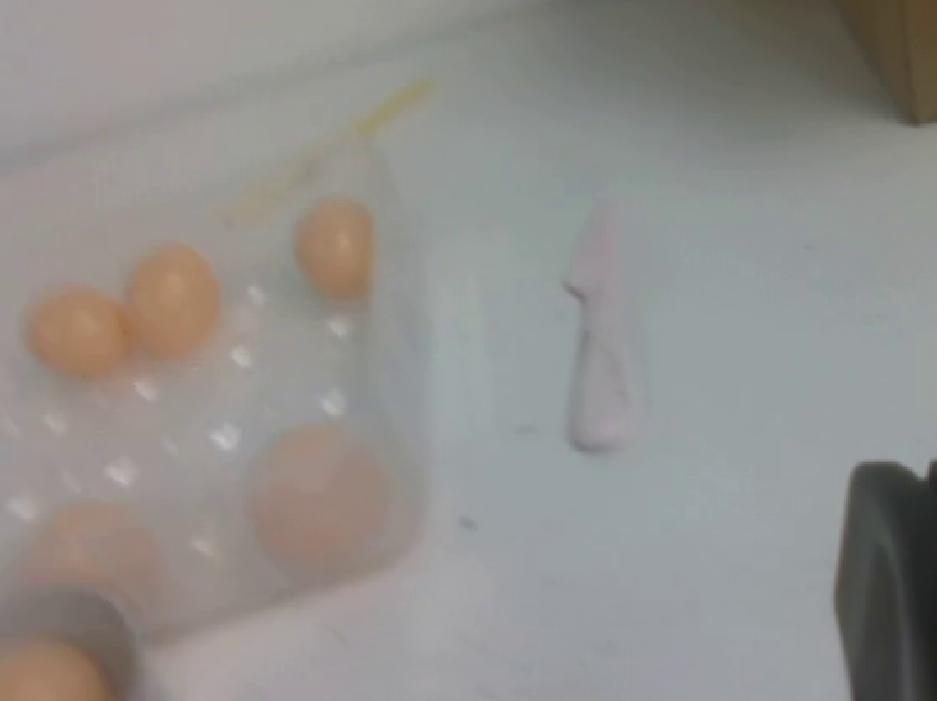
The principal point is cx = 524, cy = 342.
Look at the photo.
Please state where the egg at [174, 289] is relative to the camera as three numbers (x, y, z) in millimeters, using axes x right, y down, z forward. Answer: -168, -25, 490
